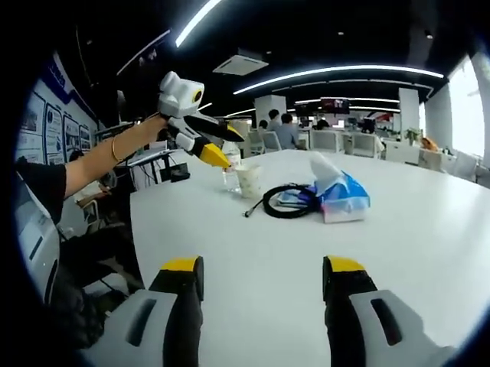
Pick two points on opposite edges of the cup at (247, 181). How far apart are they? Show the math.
Actual span ~ 5.5 cm
Opposite edges: (239, 181), (259, 181)
Apparent span = 259 - 239 = 20 px
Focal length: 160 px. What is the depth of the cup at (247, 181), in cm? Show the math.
Distance from the camera = focal length * actual span / apparent span = 160 * 5.5 / 20 = 44.0 cm
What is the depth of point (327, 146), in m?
2.512
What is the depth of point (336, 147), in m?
2.440
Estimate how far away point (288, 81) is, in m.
4.339
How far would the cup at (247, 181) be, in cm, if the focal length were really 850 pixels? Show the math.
Distance from the camera = focal length * actual span / apparent span = 850 * 5.5 / 20 = 233.8 cm
